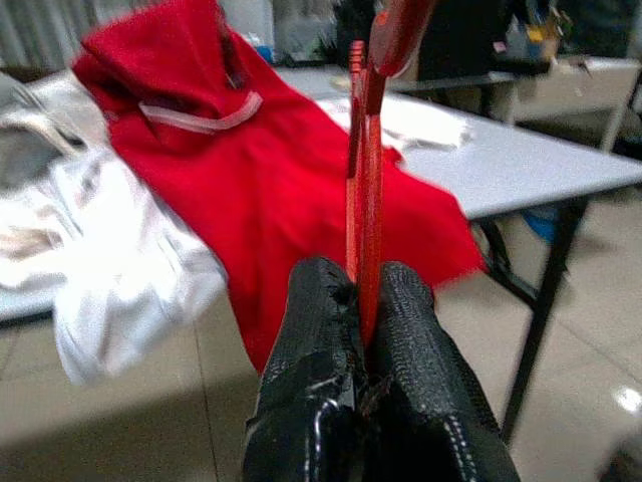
Guess how far pixel (508,212) is from the lens. Report lengths in cm.
It's roughly 41.1 cm from the lens.

Camera distance of pixel (377,75)? Report lengths in cm.
Its depth is about 7.1 cm.

How far does the camera sit from pixel (400,114)? Report lengths in cm.
65.5 cm, roughly.

